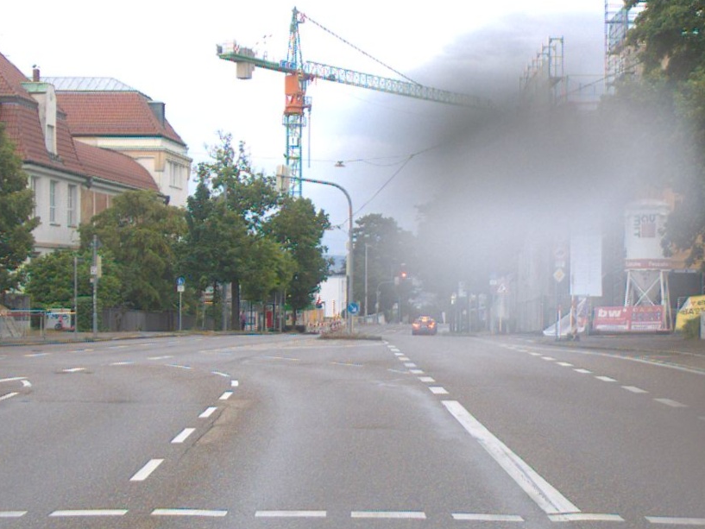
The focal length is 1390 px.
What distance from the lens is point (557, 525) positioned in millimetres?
9384

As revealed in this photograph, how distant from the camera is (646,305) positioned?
70.4m

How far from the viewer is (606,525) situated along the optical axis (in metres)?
9.32

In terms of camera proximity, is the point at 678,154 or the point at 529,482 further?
the point at 678,154

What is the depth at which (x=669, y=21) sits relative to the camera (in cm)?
4392

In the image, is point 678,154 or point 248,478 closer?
point 248,478

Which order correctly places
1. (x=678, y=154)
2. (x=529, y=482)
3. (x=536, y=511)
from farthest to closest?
(x=678, y=154) > (x=529, y=482) > (x=536, y=511)

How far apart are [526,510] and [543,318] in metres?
63.1

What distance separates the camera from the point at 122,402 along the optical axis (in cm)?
1999

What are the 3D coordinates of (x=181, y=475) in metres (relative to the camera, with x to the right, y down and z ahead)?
(-1.44, 1.69, 11.76)

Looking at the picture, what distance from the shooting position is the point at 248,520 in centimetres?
940

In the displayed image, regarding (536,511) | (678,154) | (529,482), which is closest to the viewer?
(536,511)

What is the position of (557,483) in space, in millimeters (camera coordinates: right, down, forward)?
(1692, 1721, 11431)

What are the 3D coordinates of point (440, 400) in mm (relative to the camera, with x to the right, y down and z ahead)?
(1291, 1909, 20422)

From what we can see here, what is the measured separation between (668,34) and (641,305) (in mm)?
27384

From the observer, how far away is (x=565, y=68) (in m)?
75.0

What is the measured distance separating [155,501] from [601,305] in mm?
62609

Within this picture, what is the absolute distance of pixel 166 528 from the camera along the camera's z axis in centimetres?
900

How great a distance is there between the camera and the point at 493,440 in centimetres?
1464

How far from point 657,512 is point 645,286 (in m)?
62.5

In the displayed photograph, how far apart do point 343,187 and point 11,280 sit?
1867 centimetres

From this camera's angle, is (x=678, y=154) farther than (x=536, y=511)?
Yes

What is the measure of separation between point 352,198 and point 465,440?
39792mm
